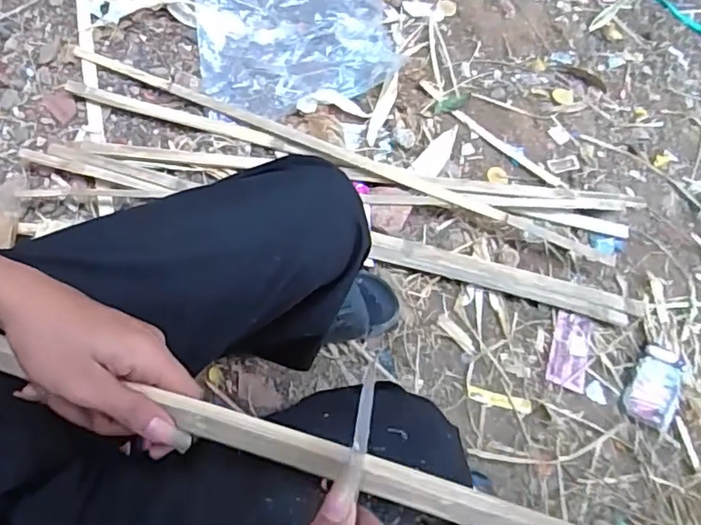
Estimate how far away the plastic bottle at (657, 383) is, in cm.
84.6
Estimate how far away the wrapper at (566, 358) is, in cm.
87.5
